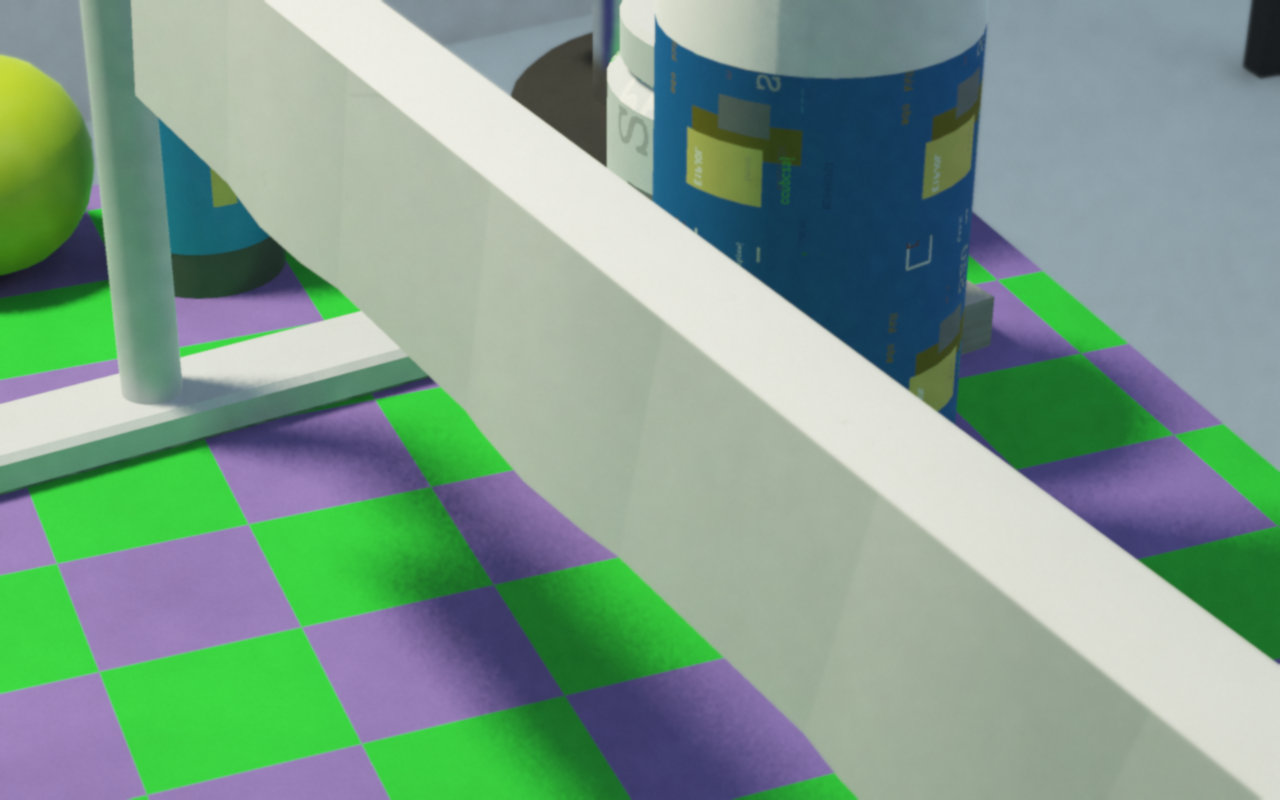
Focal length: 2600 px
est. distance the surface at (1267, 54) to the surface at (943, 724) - 309.2 cm
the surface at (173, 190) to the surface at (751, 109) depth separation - 20.3 cm
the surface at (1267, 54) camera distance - 333.0 cm
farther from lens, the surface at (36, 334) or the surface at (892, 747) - the surface at (36, 334)
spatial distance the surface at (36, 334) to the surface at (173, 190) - 5.9 cm
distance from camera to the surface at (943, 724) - 37.3 cm
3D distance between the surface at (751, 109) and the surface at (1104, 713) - 25.6 cm
